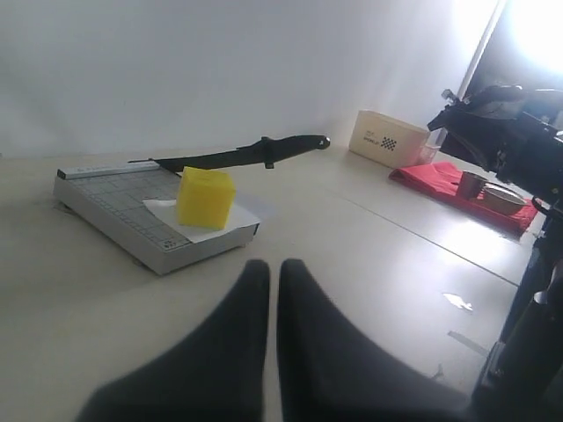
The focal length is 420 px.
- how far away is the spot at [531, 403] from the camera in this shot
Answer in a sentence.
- The depth is 0.44 meters.
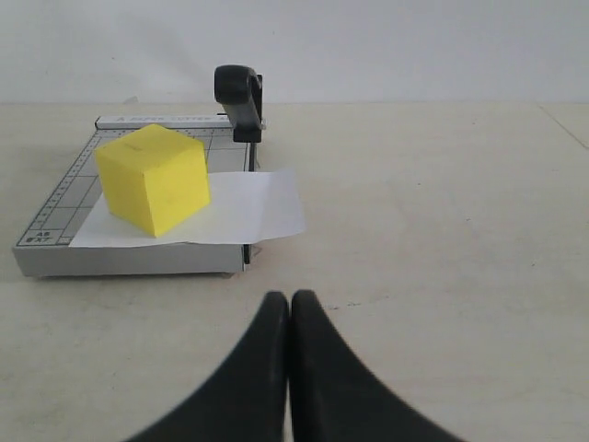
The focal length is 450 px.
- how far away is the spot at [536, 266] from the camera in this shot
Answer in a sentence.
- The depth is 0.39 meters.
